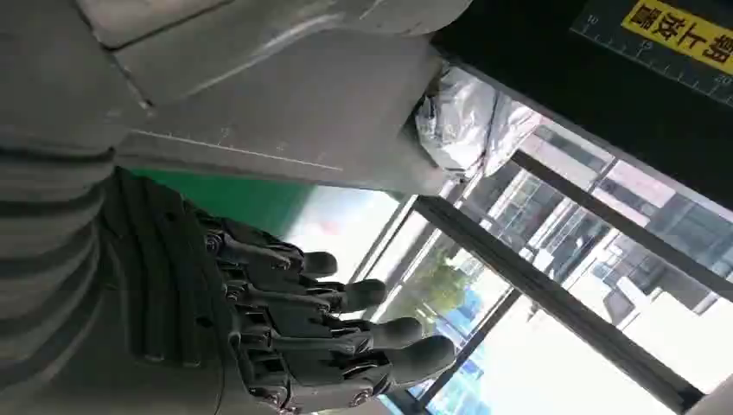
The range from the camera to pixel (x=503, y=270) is 2.48 m.
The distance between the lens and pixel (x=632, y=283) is 2.21 m.
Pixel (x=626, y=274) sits 2.22 m from the camera.
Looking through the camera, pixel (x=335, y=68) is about 0.24 m away.
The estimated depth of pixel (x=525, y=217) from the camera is 2.48 m.
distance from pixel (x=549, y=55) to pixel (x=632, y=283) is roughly 2.46 m
